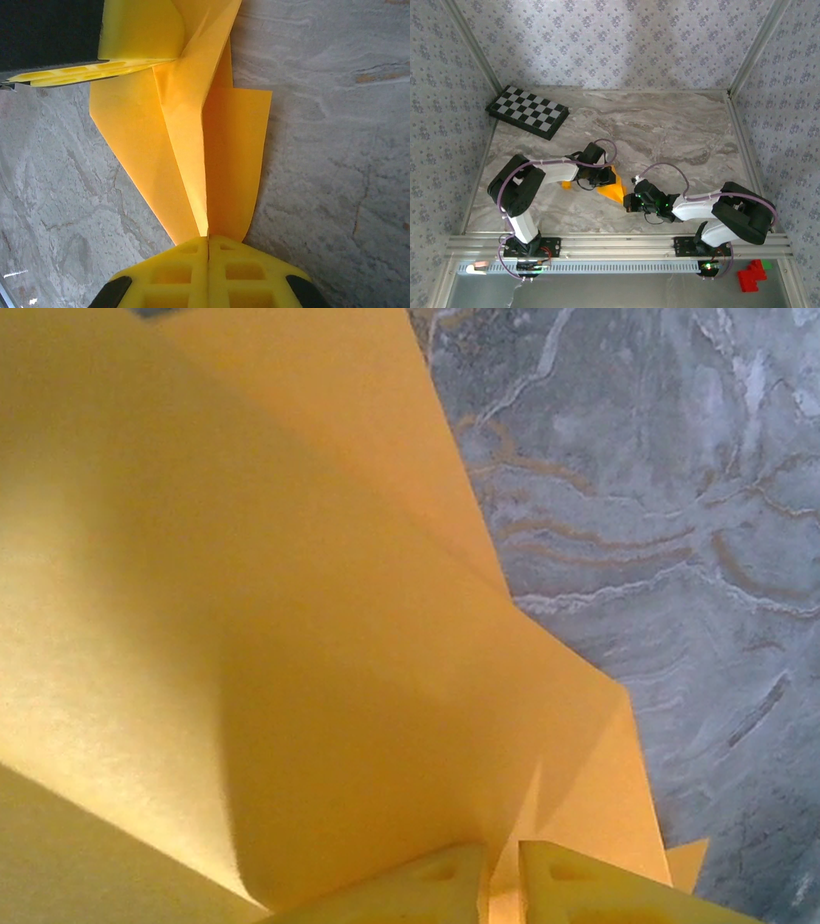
Find how much the paper at (298, 585) is above or below the end effector axis, per the wrist camera. (Unit: cm) A rough figure will do. Don't use digits.
Up five centimetres.
Need the left-right offset of the paper at (298, 585) wrt the fingertips. (Unit: cm) A rough figure will do. Don't use digits.
Left two centimetres.
